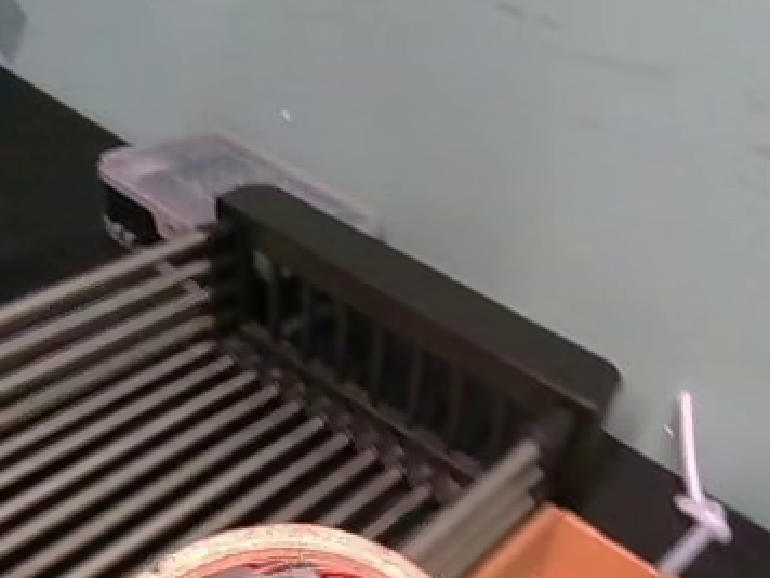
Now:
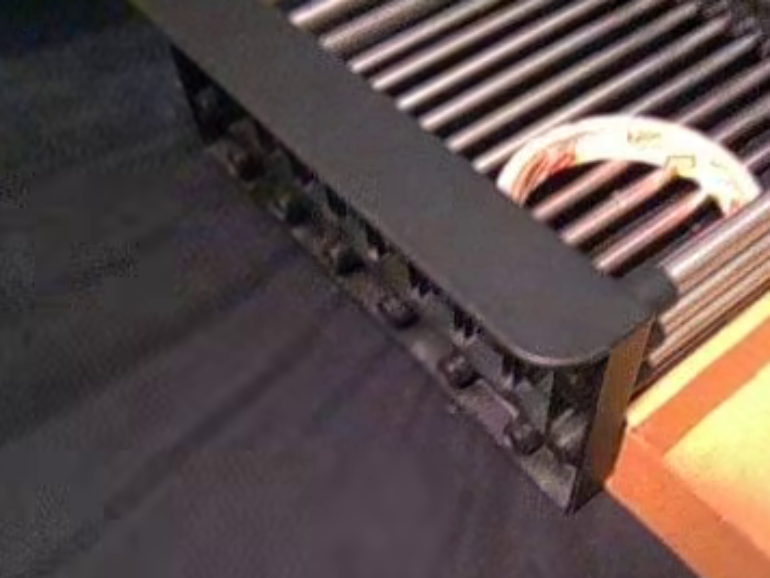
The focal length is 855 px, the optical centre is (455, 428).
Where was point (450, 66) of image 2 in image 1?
[57, 470]
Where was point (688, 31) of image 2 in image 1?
[295, 428]
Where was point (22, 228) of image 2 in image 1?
out of view
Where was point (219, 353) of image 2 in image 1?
out of view
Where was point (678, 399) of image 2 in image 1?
out of view
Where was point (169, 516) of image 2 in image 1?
out of view
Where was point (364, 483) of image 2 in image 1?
out of view
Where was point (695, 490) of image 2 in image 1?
out of view
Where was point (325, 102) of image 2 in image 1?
out of view
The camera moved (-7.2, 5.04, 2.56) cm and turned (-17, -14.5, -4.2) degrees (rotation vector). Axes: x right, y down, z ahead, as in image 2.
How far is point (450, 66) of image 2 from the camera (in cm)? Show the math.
In image 1: (57, 470)
Lens distortion: small
With the camera's turn undone = (57, 470) rotated by (17, 14.5, 4.2) degrees = (297, 197)
Disparity in x = 297 - 450 = -153 px
Pixels from centre = 297 - 455 = -158 px
Depth = (focal length * move right - pixels from centre * move ahead) / disparity = (855 * (-7.2) - (-158) * 2.56) / (-153) = (-6156 - (-404.48)) / (-153) = -5751.52 / (-153) = 37.6 cm
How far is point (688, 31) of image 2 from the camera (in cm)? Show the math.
In image 1: (295, 428)
Lens distortion: small
With the camera's turn undone = (295, 428) rotated by (17, 14.5, 4.2) degrees = (522, 163)
Disparity in x = 522 - 688 = -166 px
Pixels from centre = 522 - 455 = 67 px
Depth = (focal length * move right - pixels from centre * move ahead) / disparity = (855 * (-7.2) - 67 * 2.56) / (-166) = (-6156 - 171.52) / (-166) = -6327.52 / (-166) = 38.1 cm
